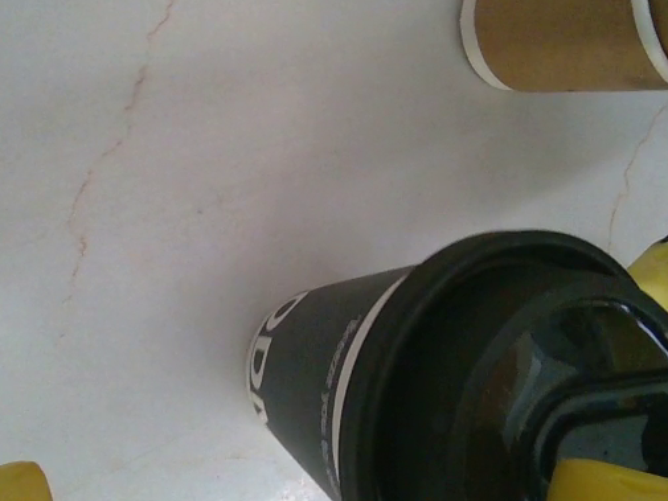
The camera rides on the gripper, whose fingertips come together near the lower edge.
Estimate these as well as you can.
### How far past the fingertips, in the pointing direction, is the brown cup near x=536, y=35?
I'd say 16.2 cm.

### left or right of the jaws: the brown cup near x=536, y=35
Going by the photo, right.

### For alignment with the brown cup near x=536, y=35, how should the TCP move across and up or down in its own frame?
Shift 9.6 cm right and 7.7 cm up.

